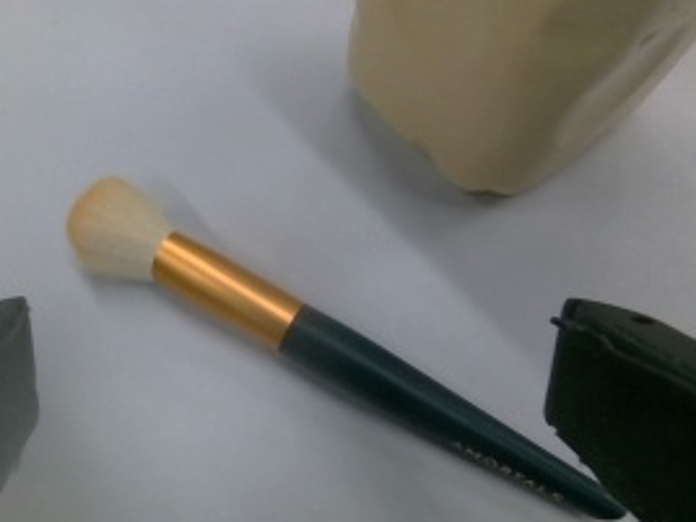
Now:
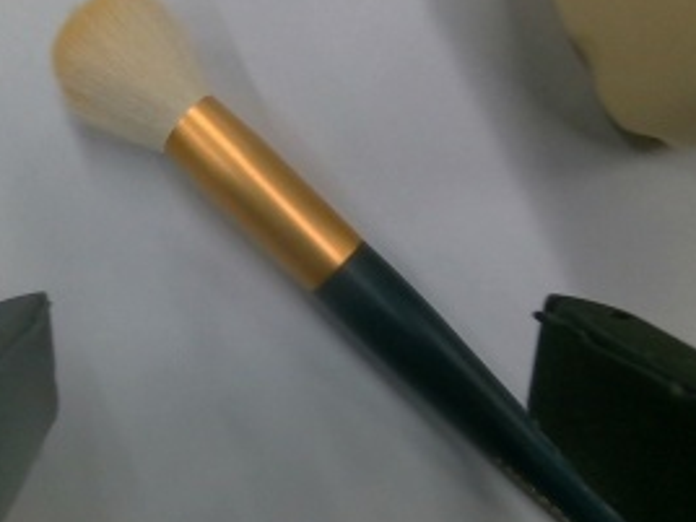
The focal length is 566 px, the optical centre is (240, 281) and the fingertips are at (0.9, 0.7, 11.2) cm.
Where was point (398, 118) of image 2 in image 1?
[313, 222]
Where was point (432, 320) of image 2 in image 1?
[383, 355]
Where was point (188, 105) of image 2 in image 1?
[161, 239]
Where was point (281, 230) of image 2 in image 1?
[244, 310]
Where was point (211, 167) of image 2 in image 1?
[186, 277]
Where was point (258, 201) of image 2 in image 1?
[223, 293]
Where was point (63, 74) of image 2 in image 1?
[75, 238]
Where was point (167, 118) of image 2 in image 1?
[149, 251]
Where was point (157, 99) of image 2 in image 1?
[140, 240]
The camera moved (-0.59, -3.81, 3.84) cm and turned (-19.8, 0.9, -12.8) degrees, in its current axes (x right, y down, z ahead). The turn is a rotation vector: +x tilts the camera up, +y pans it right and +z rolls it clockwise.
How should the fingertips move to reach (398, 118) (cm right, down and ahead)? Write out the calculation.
Same point in image 1: (313, 222)
Lens distortion: small
Without the rotation = (313, 222) rotated by (19.8, -0.9, 12.8) degrees = (346, 30)
Parallax in y = 30 - 118 = -88 px
Pixels from centre = 30 - 281 = -251 px
Depth = (focal length * move down - pixels from centre * move ahead) / parallax = (566 * (-3.81) - (-251) * 3.84) / (-88) = (-2156.46 - (-963.84)) / (-88) = -1192.62 / (-88) = 13.6 cm
Right of the camera = (x - centre x) * depth / focal length = (398 - 240) * 13.6 / 566 = 3.8 cm
Down from the camera = (y - centre y) * depth / focal length = (118 - 281) * 13.6 / 566 = -3.9 cm
Offset = (right, down, depth) - fingertips = (3.8, -3.9, 13.6) - (0.9, 0.7, 11.2) = (2.9, -4.6, 2.4) cm
If I closed now, would that point be between the fingertips? no
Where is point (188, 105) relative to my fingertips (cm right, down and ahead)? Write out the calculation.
Same point in image 1: (161, 239)
Lens distortion: small
Without the rotation = (161, 239) rotated by (19.8, -0.9, 12.8) degrees = (180, 10)
Parallax in y = 10 - 105 = -95 px
Pixels from centre = 10 - 281 = -271 px
Depth = (focal length * move down - pixels from centre * move ahead) / parallax = (566 * (-3.81) - (-271) * 3.84) / (-95) = (-2156.46 - (-1040.64)) / (-95) = -1115.82 / (-95) = 11.7 cm
Right of the camera = (x - centre x) * depth / focal length = (188 - 240) * 11.7 / 566 = -1.1 cm
Down from the camera = (y - centre y) * depth / focal length = (105 - 281) * 11.7 / 566 = -3.6 cm
Offset = (right, down, depth) - fingertips = (-1.1, -3.6, 11.7) - (0.9, 0.7, 11.2) = (-2.0, -4.3, 0.5) cm
If I closed now, would that point be between the fingertips? no
